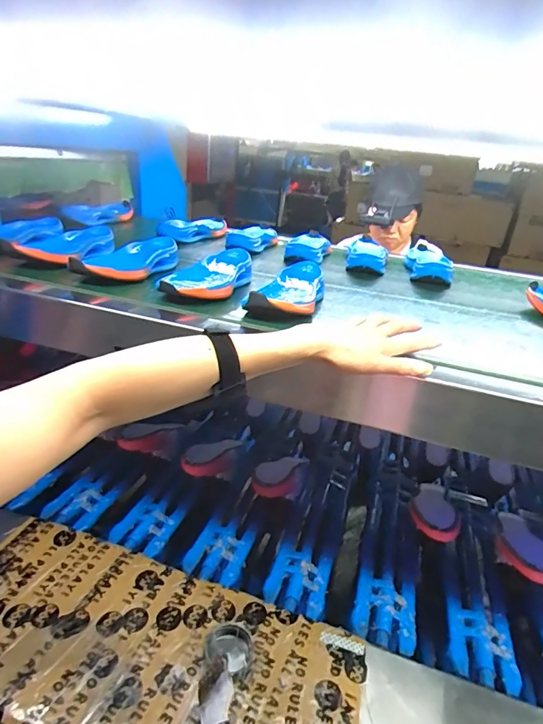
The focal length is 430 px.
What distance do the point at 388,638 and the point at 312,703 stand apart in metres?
0.166

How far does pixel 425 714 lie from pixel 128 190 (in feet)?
4.336

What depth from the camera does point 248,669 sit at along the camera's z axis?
53.7 centimetres

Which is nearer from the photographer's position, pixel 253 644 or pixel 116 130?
pixel 253 644

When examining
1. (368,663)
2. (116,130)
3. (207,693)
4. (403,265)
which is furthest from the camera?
(116,130)

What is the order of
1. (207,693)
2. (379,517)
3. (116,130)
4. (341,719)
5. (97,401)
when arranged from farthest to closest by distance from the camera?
(116,130) → (379,517) → (341,719) → (207,693) → (97,401)

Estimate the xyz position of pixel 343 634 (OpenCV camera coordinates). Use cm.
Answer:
(9.8, 36.8, 58.7)

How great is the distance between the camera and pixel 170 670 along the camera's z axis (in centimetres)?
53.0

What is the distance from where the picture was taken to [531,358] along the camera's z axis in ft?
1.888

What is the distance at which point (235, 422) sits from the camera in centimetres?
117.0

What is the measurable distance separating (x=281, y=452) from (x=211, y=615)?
444 mm

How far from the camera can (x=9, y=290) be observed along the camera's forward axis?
60.3cm

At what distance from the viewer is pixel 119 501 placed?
826 mm

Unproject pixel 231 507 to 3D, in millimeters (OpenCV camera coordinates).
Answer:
(-76, 271, 812)

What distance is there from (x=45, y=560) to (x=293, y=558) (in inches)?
15.21

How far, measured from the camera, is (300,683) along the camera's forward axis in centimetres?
53.3

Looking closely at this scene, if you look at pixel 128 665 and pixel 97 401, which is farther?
pixel 128 665

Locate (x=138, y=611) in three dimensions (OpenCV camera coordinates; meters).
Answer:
(-0.182, 0.341, 0.595)

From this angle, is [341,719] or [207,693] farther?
[341,719]

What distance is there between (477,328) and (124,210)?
3.097 feet

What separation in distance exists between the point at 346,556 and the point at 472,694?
78.3cm

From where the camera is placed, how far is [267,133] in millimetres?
1052

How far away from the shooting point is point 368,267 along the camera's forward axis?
86.4cm
